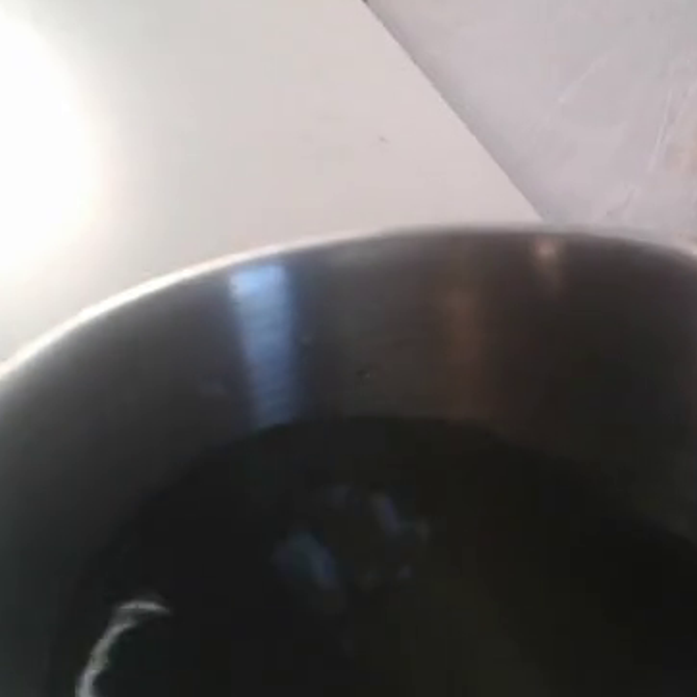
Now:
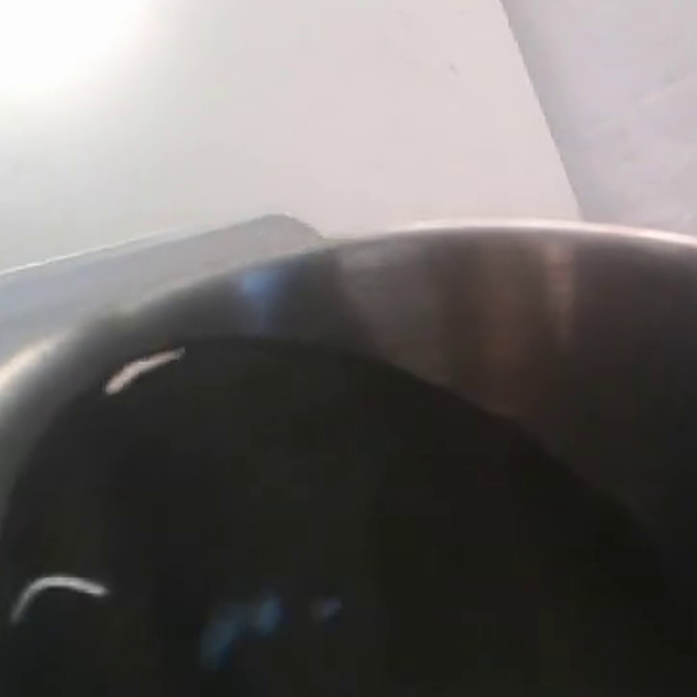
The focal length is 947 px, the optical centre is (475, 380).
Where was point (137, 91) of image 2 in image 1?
[84, 272]
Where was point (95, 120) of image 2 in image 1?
[52, 313]
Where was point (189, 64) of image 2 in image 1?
[125, 229]
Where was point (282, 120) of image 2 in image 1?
[226, 247]
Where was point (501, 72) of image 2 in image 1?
[424, 122]
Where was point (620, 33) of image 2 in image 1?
[518, 46]
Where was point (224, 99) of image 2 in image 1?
[166, 248]
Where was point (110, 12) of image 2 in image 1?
[39, 210]
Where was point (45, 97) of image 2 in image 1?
[0, 310]
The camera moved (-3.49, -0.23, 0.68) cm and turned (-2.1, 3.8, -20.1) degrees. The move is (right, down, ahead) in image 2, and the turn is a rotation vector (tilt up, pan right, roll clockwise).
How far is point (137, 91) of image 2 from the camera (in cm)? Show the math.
Match in image 1: (84, 272)
Lens distortion: small
Corrected for the turn = (84, 272) rotated by (2.1, -3.8, 20.1) degrees = (76, 90)
Shift in x = 76 − 137 = -61 px
Pixels from centre = 76 − 475 = -399 px
Depth = (focal length × move right − pixels from centre × move ahead) ÷ shift = (947 × (-3.49) − (-399) × 0.68) ÷ (-61) = (-3305.03 − (-271.32)) ÷ (-61) = -3033.71 ÷ (-61) = 49.7 cm
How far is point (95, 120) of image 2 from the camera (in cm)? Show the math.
Match in image 1: (52, 313)
Lens distortion: small
Corrected for the turn = (52, 313) rotated by (2.1, -3.8, 20.1) degrees = (30, 118)
Shift in x = 30 − 95 = -65 px
Pixels from centre = 30 − 475 = -445 px
Depth = (focal length × move right − pixels from centre × move ahead) ÷ shift = (947 × (-3.49) − (-445) × 0.68) ÷ (-65) = (-3305.03 − (-302.6)) ÷ (-65) = -3002.43 ÷ (-65) = 46.2 cm
